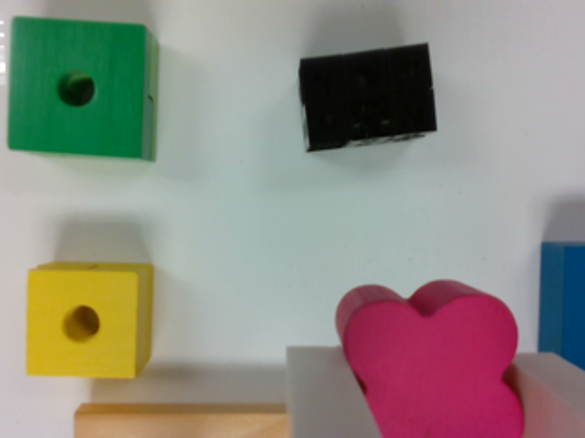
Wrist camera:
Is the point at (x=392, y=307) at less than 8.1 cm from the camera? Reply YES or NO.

NO

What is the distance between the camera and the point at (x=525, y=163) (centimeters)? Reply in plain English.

In this image, the depth of the point at (x=525, y=163) is roughly 29.0 cm.

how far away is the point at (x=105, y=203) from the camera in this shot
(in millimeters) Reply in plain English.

Measured from the camera, the point at (x=105, y=203) is 285 mm away.

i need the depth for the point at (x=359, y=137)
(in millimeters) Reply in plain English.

In this image, the depth of the point at (x=359, y=137) is roughly 253 mm.

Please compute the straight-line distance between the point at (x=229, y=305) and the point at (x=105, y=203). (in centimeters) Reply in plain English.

Going straight from the point at (x=229, y=305) to the point at (x=105, y=203) covers 8.2 cm.

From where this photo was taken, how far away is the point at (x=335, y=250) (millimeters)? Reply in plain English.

From the lens, the point at (x=335, y=250) is about 289 mm away.

